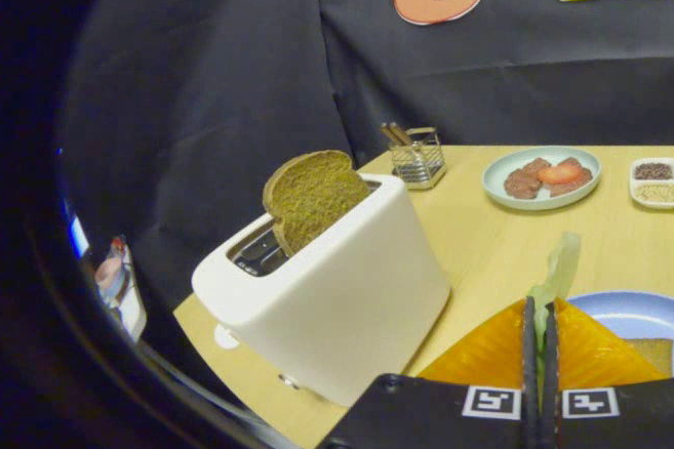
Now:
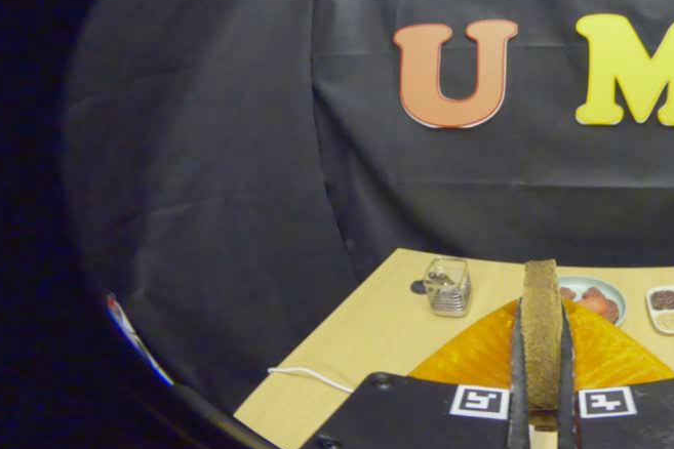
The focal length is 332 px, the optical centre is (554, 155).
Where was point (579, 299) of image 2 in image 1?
[551, 167]
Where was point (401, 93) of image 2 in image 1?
[395, 2]
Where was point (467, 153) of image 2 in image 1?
[456, 44]
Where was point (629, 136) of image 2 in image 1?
[613, 10]
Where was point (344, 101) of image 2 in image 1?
[348, 21]
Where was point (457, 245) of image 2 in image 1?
[452, 134]
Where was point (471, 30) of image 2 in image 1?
out of view
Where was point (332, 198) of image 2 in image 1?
[343, 111]
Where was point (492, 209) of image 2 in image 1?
[483, 95]
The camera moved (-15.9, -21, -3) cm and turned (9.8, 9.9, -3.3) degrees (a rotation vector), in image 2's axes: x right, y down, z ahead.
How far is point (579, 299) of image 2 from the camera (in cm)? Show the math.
Same point in image 1: (551, 167)
Lens distortion: too large to triangulate
Estimated depth ≈ 61.0 cm
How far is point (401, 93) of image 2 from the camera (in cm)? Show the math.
Same point in image 1: (395, 2)
Lens distortion: too large to triangulate
Estimated depth ≈ 79.1 cm
